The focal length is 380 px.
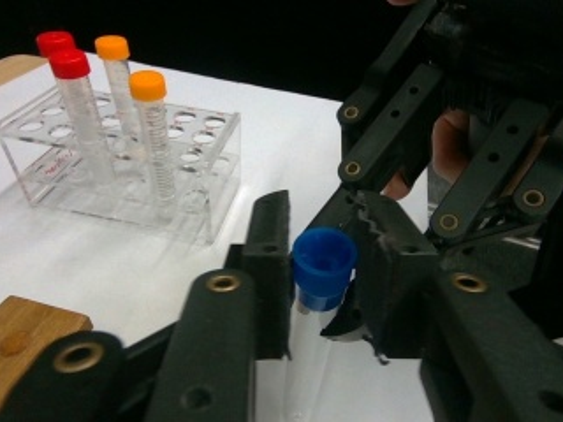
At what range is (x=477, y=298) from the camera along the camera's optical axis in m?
0.064

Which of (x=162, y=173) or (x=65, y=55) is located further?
(x=162, y=173)

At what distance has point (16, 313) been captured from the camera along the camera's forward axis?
14.7cm

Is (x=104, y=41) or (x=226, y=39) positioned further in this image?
(x=226, y=39)

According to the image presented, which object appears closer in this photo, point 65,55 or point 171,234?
point 65,55

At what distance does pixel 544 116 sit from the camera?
0.114 meters

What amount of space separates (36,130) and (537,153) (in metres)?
0.296

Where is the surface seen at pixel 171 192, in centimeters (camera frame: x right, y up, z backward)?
(-8.1, 1.4, -28.4)

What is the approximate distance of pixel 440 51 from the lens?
132mm

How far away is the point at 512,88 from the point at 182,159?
0.201 m

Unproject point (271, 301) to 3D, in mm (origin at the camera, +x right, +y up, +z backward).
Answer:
(-2, -18, -77)

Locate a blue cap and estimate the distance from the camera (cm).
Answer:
(322, 261), 10.2 cm

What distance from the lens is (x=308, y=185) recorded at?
0.360 metres

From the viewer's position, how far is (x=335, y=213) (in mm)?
126

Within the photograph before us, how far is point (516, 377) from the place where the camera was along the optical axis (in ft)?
0.156

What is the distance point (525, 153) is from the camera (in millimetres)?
114

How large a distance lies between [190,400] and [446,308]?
0.042 meters

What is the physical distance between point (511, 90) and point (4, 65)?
0.640 m
